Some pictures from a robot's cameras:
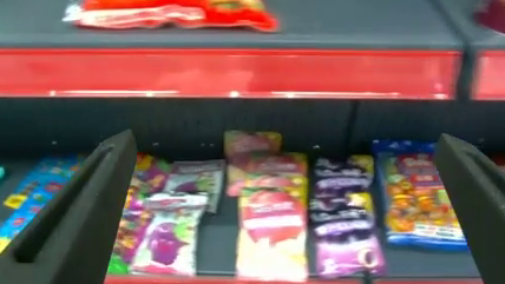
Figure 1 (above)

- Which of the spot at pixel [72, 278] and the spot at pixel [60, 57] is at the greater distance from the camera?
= spot at pixel [60, 57]
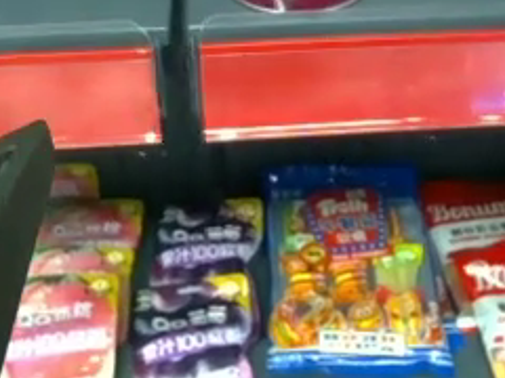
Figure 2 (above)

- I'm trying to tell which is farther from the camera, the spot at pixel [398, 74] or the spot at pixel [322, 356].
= spot at pixel [322, 356]
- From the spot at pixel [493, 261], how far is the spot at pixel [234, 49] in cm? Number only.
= 45.5
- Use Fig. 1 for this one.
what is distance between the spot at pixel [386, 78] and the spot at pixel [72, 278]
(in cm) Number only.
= 29.7
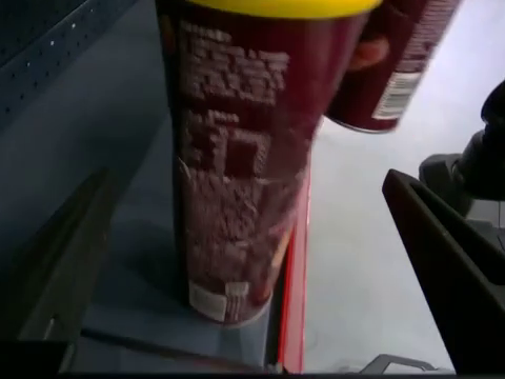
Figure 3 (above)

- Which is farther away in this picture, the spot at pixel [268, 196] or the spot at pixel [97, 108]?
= spot at pixel [97, 108]
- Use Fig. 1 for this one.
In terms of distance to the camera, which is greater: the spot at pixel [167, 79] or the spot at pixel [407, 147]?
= spot at pixel [407, 147]
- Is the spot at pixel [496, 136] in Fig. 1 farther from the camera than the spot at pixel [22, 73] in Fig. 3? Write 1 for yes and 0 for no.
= 1
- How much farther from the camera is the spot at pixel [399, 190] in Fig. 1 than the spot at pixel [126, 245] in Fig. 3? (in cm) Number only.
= 42.2
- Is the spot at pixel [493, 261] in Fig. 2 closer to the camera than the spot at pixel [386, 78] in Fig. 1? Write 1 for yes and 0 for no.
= 0
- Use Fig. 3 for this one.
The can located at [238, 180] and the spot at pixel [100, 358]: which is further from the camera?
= spot at pixel [100, 358]
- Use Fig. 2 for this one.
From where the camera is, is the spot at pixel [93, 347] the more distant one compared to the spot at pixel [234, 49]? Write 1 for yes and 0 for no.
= 1
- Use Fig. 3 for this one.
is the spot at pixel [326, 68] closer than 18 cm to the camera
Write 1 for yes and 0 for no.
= 1
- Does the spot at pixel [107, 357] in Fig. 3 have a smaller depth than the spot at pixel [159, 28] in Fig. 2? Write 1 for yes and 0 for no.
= 1
